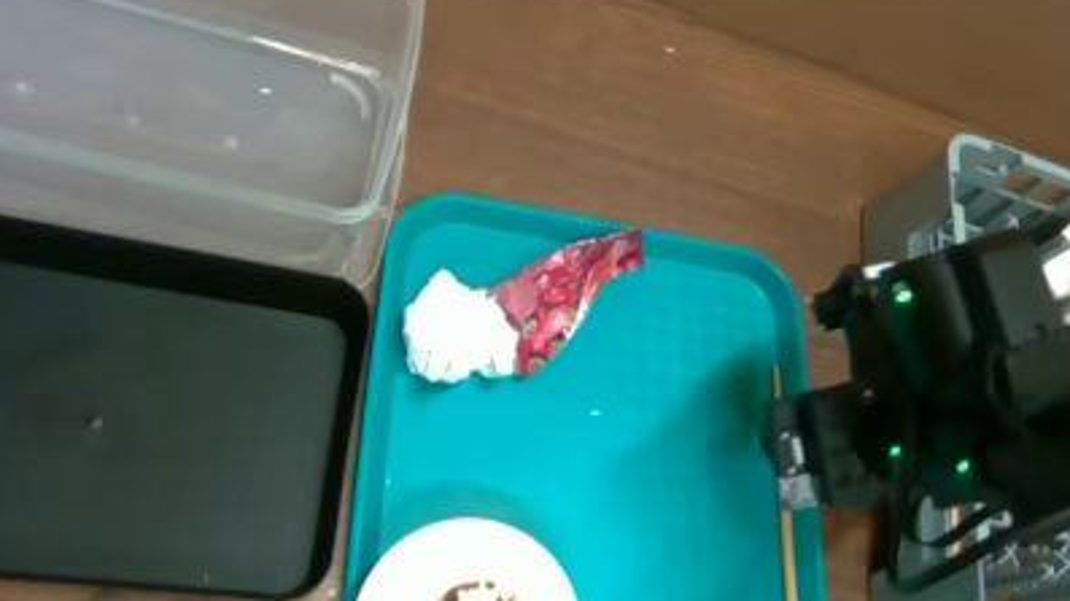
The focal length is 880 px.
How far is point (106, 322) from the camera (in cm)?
48.9
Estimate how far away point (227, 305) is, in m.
0.52
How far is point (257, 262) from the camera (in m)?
0.50
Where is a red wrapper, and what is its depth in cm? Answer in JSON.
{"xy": [545, 297], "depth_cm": 55.4}
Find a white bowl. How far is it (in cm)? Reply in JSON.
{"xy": [462, 551], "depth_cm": 49.0}
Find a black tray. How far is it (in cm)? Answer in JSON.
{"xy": [60, 397], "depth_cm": 46.8}
